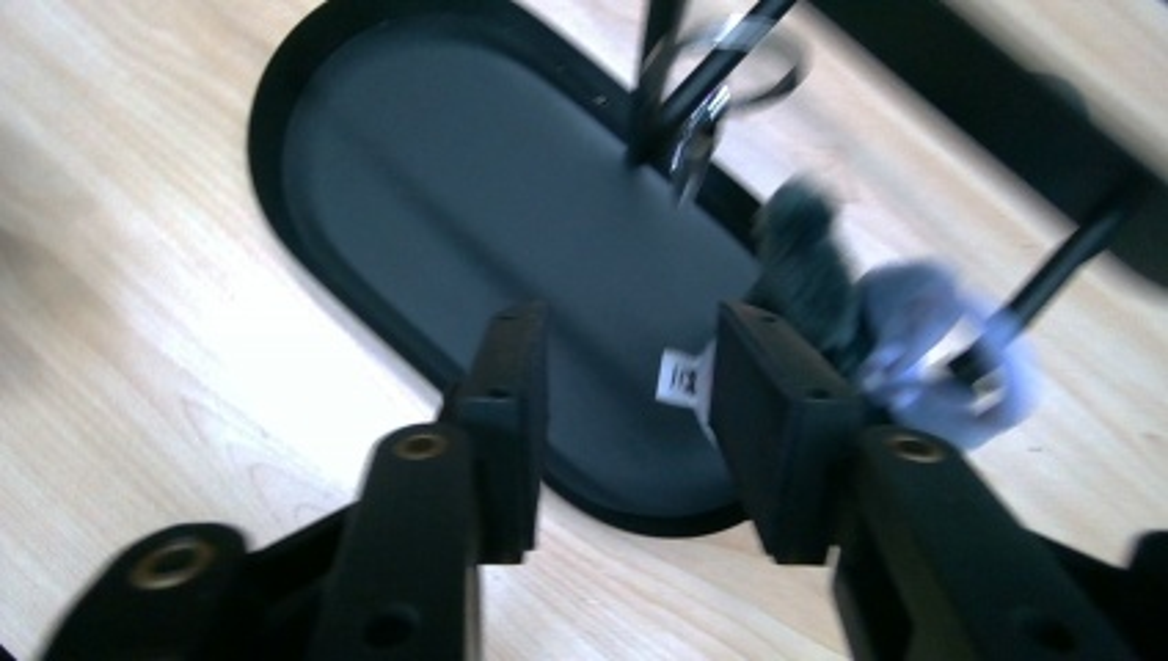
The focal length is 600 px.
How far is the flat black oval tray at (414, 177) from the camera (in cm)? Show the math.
True size ≈ 14.3 cm
Edge pixels: (424, 376), (624, 152)
Size in pixels = √((624 − 424)² + (376 − 152)²) = 300 px
Depth = focal length × true size / size in pixels = 600 × 14.3 / 300 = 28.6 cm
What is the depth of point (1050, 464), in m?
0.281
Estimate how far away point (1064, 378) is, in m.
0.284
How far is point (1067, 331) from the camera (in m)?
0.285
